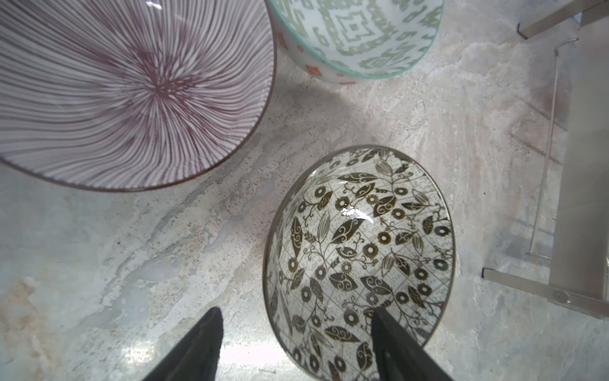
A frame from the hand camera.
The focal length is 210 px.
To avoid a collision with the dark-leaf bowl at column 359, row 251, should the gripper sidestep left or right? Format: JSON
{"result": "left"}

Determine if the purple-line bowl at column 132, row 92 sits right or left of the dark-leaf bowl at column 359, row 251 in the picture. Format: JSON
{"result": "left"}

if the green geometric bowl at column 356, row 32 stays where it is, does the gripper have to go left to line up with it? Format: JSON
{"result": false}

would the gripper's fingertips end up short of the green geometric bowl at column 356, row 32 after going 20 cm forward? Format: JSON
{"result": false}

